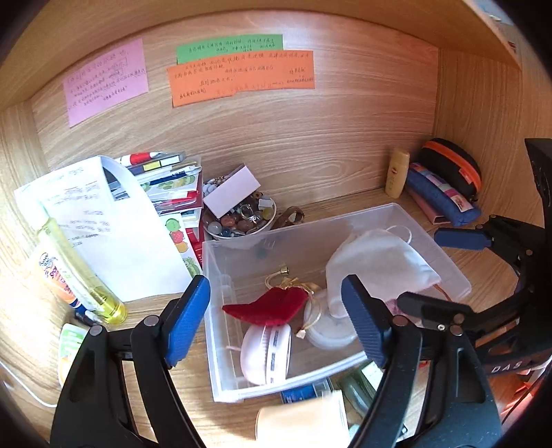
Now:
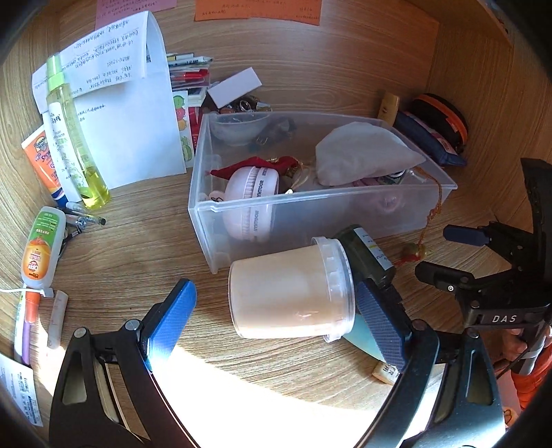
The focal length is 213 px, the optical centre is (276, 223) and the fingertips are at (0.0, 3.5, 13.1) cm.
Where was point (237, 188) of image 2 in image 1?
[252, 354]
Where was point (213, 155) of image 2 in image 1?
[222, 276]
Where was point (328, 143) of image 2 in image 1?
[339, 265]
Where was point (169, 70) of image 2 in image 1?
[153, 198]
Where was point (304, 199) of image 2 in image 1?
[315, 379]
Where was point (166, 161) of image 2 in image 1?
[174, 281]
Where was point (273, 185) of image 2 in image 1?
[285, 351]
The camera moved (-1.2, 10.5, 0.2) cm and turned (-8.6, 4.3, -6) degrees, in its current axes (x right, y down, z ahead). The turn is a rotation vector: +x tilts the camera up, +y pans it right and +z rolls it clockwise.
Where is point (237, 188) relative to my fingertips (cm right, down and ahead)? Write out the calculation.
Match in image 1: (252, 354)
Lens distortion: too large to triangulate
Estimated depth ≈ 14.8 cm
Right of the camera = (x - centre x) · depth / focal length = (237 - 276) · 14.8 / 213 = -2.7 cm
Down from the camera = (y - centre y) · depth / focal length = (188 - 223) · 14.8 / 213 = -2.4 cm
From the fingertips = (right, down, depth) - fingertips = (-2.7, -2.4, 14.8) - (0.0, 3.5, 13.1) = (-2.7, -5.9, 1.7) cm
Between the fingers? no
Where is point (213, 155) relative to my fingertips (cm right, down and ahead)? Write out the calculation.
Match in image 1: (222, 276)
Lens distortion: too large to triangulate
Estimated depth ≈ 25.1 cm
Right of the camera ≈ -7.9 cm
Down from the camera ≈ -8.5 cm
From the fingertips = (right, down, depth) - fingertips = (-7.9, -8.5, 25.1) - (0.0, 3.5, 13.1) = (-7.9, -12.0, 12.0) cm
Between the fingers? no
